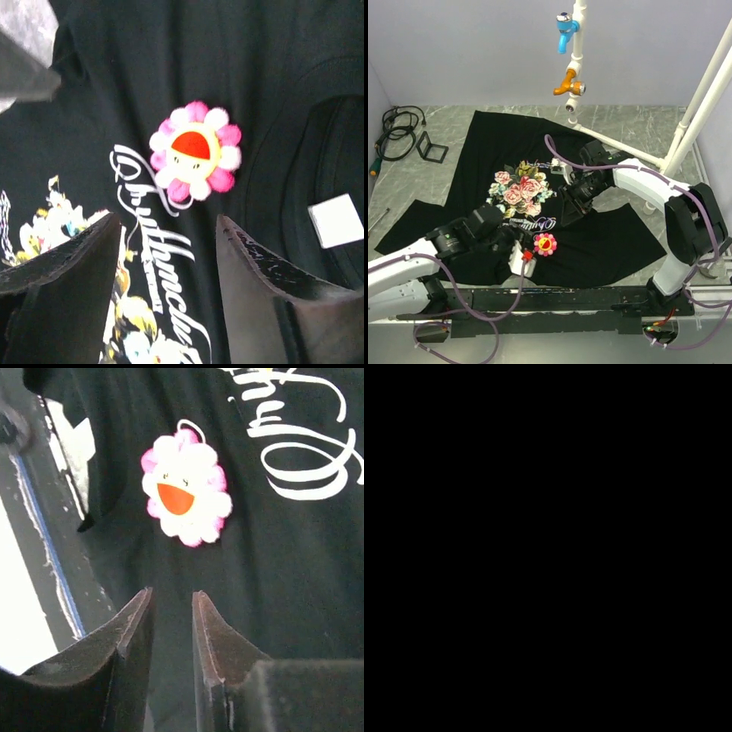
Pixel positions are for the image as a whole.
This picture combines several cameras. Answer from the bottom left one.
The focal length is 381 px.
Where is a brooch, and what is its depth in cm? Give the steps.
Position in the image: (185, 495)
Edges: (172, 436), (199, 544)
Apparent span = sqrt((199 - 172)^2 + (544 - 436)^2) = 111 px
Real span: about 6.5 cm
Distance from the camera = focal length * real span / apparent span = 381 * 6.5 / 111 = 22.3 cm
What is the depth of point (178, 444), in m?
0.213
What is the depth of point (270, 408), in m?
0.195
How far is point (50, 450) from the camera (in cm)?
33.2
